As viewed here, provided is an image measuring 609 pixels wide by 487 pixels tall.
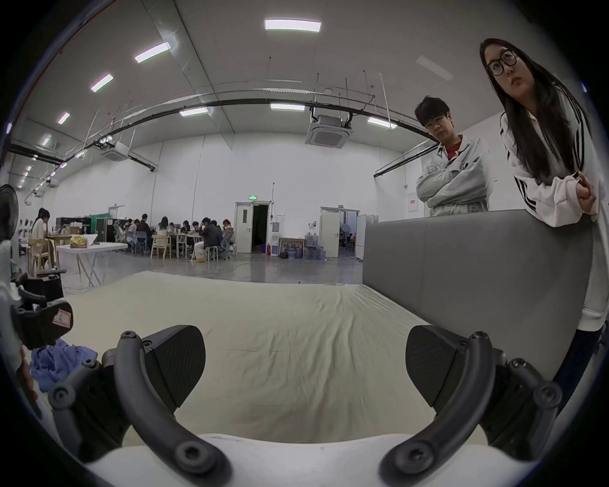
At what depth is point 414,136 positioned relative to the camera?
5.913 metres

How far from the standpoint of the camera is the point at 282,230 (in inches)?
290.55

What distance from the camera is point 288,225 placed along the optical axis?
740.4 centimetres

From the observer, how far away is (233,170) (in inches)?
274.40

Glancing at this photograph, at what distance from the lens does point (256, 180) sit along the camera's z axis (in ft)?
23.417

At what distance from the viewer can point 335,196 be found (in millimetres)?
7581

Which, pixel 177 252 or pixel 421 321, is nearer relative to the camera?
pixel 421 321

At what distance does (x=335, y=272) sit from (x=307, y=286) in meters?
3.523

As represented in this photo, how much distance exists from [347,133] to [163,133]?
8.194 metres

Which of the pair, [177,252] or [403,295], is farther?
[177,252]

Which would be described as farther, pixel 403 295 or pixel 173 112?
pixel 173 112

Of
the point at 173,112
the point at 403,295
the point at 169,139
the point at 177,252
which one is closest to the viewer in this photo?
the point at 403,295

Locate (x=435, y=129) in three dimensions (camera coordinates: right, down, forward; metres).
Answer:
(0.666, -0.581, 0.637)

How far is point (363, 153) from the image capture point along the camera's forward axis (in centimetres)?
758.9

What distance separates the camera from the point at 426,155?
633.1cm

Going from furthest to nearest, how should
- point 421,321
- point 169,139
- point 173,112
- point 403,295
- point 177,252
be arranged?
point 169,139, point 177,252, point 173,112, point 403,295, point 421,321

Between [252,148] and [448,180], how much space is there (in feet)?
26.353

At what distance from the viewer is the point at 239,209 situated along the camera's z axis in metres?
7.137

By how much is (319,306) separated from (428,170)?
0.936 m

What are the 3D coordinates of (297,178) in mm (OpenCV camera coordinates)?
(-307, -2771, 7344)

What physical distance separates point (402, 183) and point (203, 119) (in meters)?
9.545

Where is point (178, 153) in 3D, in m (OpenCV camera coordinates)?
(-5.938, -4.260, 6.502)

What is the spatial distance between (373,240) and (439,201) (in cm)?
68.0
